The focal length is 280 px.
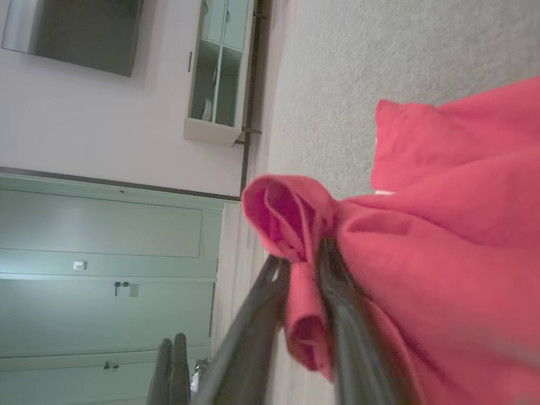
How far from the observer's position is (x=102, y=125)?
6.192 feet

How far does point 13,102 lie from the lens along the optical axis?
172.4cm

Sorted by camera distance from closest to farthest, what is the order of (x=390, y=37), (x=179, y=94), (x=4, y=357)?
(x=390, y=37)
(x=179, y=94)
(x=4, y=357)

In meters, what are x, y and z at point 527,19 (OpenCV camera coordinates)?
(0.098, -0.070, 0.096)

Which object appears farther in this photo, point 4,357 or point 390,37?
point 4,357

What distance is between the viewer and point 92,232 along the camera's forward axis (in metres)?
2.791

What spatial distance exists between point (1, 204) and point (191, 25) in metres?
2.201

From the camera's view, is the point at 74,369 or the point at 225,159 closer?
the point at 225,159

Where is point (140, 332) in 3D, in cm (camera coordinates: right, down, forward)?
(-130.5, 131.6, 284.1)

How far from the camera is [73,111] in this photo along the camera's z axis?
72.26 inches

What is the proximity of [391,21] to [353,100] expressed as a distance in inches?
2.26

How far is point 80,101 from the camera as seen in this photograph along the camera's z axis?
1.853m

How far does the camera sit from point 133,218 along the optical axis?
2882 mm

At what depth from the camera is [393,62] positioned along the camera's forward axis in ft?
0.580

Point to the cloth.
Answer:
(301, 225)

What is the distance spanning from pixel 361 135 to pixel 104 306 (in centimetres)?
325.1

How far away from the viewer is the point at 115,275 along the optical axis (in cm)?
281.3

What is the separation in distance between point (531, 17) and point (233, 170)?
2.238 m
